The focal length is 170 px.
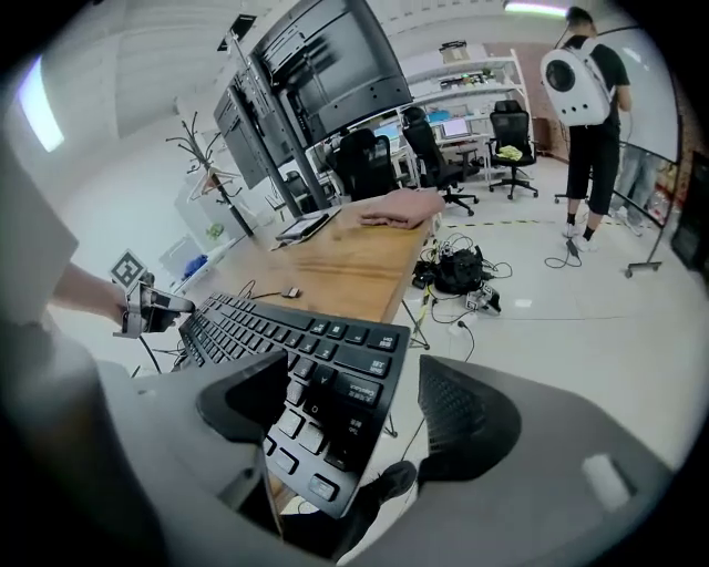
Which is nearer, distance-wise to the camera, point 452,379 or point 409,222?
point 452,379

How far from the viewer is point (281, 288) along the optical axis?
0.262 meters

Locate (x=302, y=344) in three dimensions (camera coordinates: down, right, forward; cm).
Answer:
(5.1, -4.0, 12.0)

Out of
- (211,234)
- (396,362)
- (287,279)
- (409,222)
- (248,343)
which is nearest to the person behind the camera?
(396,362)

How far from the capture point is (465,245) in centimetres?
120.0

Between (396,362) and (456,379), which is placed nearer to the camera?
(456,379)

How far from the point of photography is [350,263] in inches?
9.40

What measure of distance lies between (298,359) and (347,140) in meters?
1.721

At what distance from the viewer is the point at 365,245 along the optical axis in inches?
10.33

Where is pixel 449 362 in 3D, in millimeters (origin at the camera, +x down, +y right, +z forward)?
(46, 52, 79)

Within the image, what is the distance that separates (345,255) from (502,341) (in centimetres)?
89.8

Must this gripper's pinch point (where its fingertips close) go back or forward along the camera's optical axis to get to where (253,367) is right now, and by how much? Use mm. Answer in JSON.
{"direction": "back", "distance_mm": 35}

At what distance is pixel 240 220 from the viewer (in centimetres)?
105.3

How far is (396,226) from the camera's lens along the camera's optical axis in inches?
10.49

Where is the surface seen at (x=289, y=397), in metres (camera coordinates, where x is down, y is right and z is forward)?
(0.086, -0.047, 0.101)

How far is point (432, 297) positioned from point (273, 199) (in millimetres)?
2305

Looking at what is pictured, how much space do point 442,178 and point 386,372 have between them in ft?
5.921

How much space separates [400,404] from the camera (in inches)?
24.68

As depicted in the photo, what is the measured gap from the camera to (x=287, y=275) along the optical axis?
0.948 feet

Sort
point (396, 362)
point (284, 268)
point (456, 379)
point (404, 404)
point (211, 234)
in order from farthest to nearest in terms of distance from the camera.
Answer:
1. point (211, 234)
2. point (404, 404)
3. point (284, 268)
4. point (396, 362)
5. point (456, 379)

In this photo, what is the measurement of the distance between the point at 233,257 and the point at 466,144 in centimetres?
295.7

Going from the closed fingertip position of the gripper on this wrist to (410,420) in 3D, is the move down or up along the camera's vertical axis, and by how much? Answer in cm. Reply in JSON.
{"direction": "down", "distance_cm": 55.1}

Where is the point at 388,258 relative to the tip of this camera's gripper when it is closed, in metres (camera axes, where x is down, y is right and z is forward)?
(-0.079, 0.050, 0.107)

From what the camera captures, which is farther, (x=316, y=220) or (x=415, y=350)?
(x=415, y=350)

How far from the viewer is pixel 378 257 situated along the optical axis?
22.3 cm

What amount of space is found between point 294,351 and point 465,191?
2.668 m

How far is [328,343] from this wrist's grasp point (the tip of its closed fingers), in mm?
16
